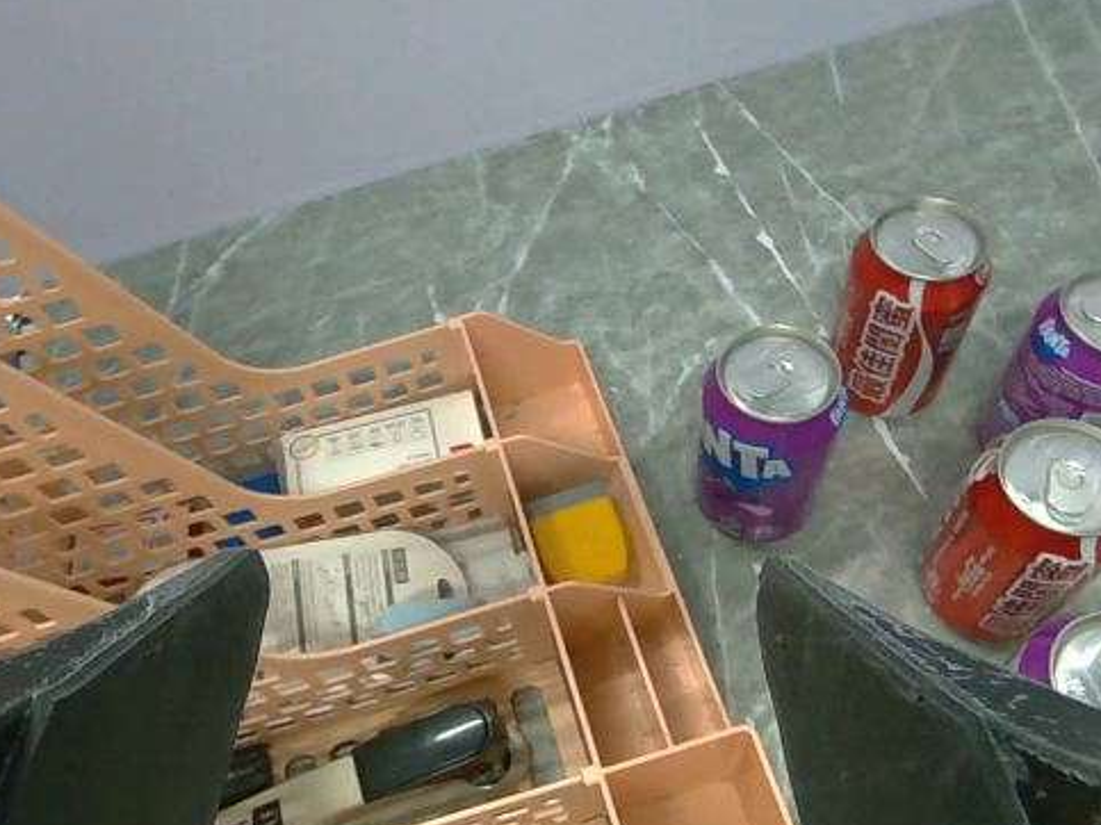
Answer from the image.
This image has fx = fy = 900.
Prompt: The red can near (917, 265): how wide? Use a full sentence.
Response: A gripper closing on the red can near (917, 265) needs an opening of about 6.1 centimetres.

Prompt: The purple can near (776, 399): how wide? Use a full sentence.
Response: To grasp the purple can near (776, 399), the gripper must open about 5.9 centimetres.

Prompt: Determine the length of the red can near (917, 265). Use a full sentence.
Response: From one end to the other, the red can near (917, 265) is roughly 11.7 centimetres.

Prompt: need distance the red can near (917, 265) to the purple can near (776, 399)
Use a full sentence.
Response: The purple can near (776, 399) lies at a distance from the red can near (917, 265) of about 10.3 centimetres.

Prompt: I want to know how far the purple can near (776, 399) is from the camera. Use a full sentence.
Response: Relative to the camera, the purple can near (776, 399) sits at a depth of 39.3 centimetres.

